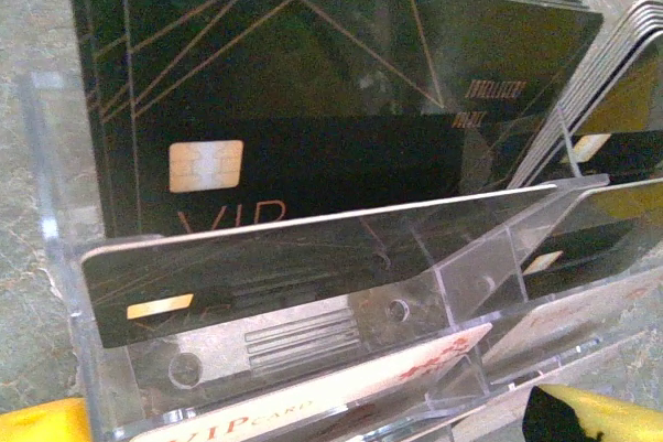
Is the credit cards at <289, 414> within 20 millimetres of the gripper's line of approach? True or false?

true

